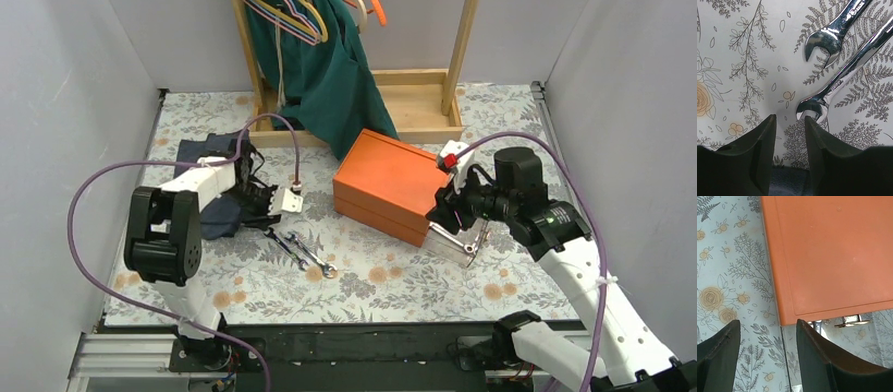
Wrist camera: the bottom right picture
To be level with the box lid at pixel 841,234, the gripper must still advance 0.11 m.
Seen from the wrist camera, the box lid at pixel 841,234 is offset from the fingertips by 0.08 m to the right.
